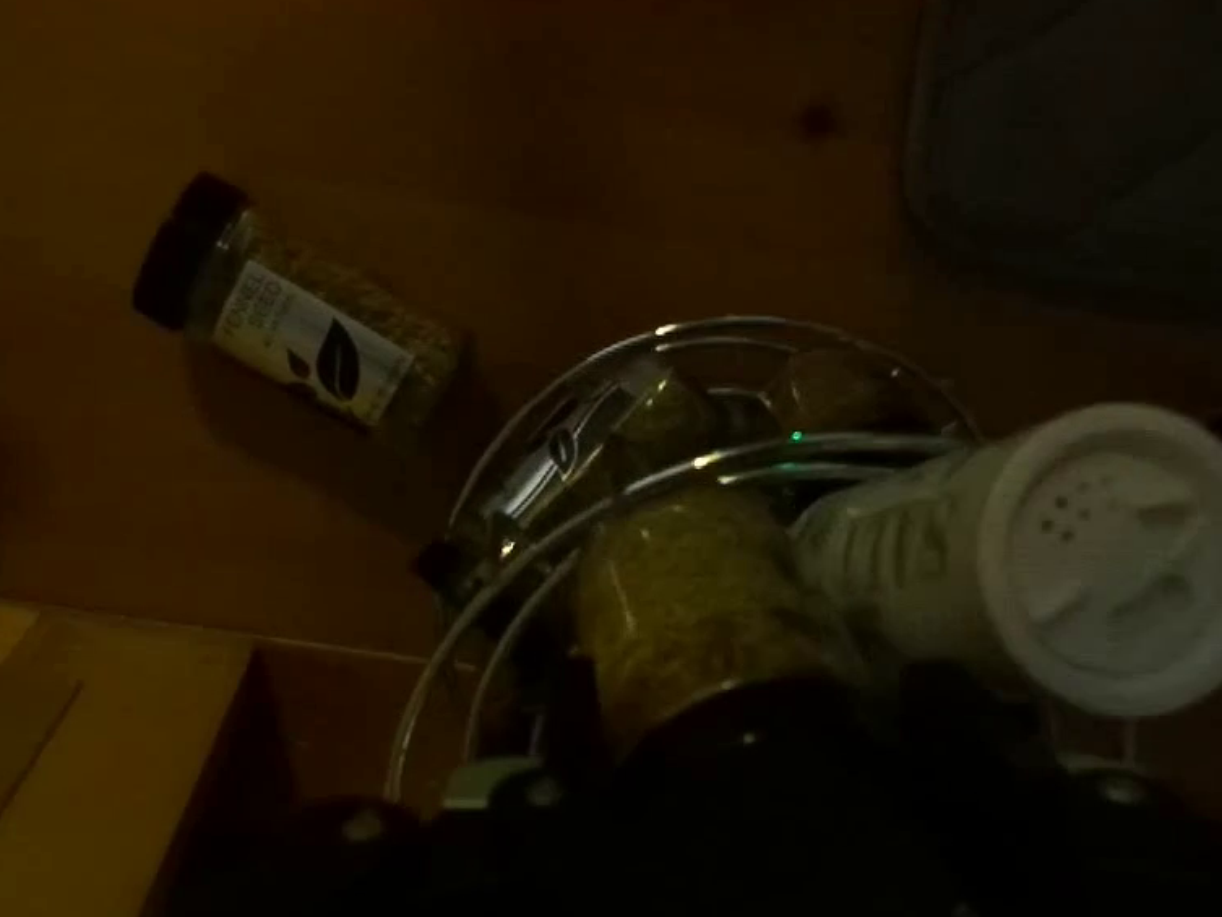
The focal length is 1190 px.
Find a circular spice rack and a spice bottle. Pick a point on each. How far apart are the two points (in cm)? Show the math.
Circular spice rack: pixel (726, 351), depth ≈ 36.8 cm
Spice bottle: pixel (236, 286), depth ≈ 32.7 cm
Offset across the image ≈ 14.1 cm
Depth offset = 36.8 − 32.7 = 4.1 cm
Distance = √(offset across the image² + depth offset²) = √(14.1² + 4.1²) = 14.7 cm
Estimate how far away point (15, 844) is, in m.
0.308
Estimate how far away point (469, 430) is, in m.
0.389
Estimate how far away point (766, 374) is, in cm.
36.5
